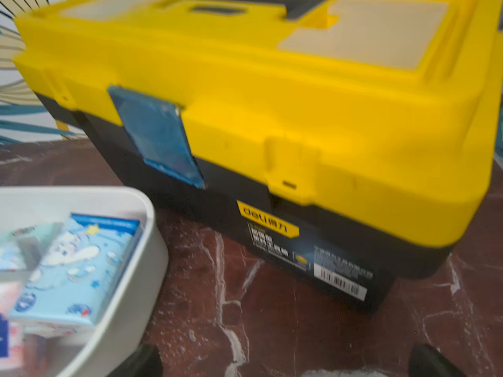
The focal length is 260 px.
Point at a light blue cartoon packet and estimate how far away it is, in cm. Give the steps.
Location: (72, 283)
Opposite edges: (44, 255), (112, 293)
Apparent size = sqrt((112 - 44)**2 + (293 - 255)**2) = 78 px
True size ~ 5.6 cm
Depth = focal length * true size / apparent size = 260 * 5.6 / 78 = 18.7 cm
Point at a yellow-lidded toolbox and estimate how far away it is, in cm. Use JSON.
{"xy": [293, 109], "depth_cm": 11.7}
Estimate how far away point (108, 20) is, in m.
0.19
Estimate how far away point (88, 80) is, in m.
0.18
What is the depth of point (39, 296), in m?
0.17
